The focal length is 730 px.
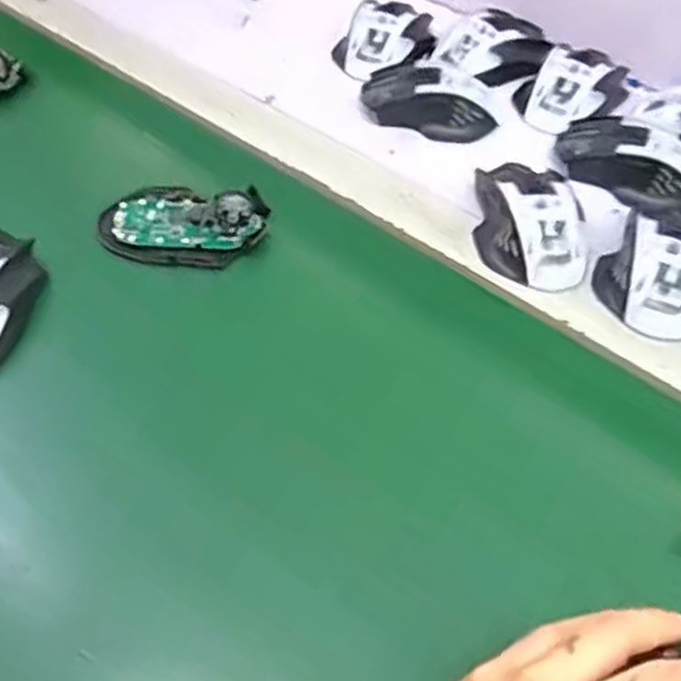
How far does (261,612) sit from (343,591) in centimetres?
7.8

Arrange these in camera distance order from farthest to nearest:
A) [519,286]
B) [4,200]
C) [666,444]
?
[4,200] → [666,444] → [519,286]

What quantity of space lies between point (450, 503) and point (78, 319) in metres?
0.39

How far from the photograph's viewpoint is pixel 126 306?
0.60m

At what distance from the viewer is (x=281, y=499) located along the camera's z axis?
696 millimetres

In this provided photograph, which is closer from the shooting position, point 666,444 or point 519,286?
point 519,286

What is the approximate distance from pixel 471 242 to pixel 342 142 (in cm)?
14.6

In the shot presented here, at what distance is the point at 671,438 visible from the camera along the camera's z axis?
66.1 cm

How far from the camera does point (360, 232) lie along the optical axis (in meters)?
0.70

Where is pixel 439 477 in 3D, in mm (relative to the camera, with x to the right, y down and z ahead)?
(96, 133, 719)

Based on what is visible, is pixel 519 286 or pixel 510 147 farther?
pixel 510 147

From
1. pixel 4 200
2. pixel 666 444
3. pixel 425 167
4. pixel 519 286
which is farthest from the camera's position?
pixel 4 200

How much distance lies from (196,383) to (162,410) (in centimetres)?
3.9

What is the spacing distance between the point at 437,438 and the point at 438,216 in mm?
271

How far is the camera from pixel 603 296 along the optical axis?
1.582 ft

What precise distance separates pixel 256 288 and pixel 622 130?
330 millimetres

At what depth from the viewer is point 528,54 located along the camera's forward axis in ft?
2.07

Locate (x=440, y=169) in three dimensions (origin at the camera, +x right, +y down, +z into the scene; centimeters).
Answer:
(7.7, -13.2, 56.6)

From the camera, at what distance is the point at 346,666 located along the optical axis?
26.47 inches

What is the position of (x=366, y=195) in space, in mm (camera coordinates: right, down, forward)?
(19, -106, 532)

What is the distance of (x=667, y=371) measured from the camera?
44.2 cm

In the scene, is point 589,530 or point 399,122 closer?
point 399,122

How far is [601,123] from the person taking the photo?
22.35 inches
